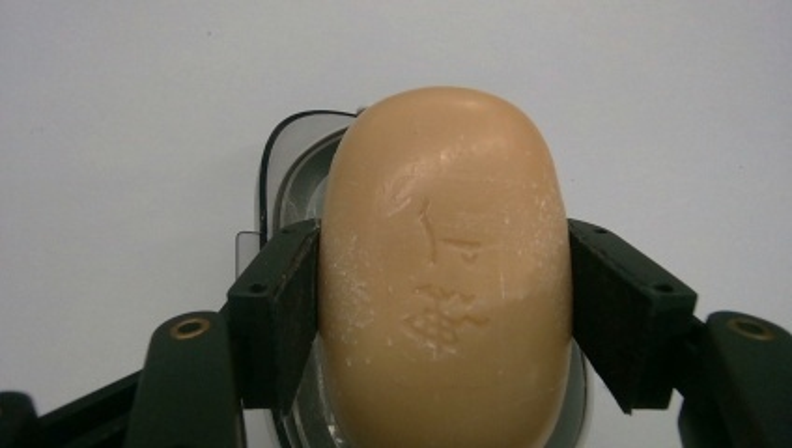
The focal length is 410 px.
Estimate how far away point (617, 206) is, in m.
0.19
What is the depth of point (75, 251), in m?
0.17
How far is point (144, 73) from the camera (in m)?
0.22
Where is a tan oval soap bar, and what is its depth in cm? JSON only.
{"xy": [447, 275], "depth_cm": 7.7}
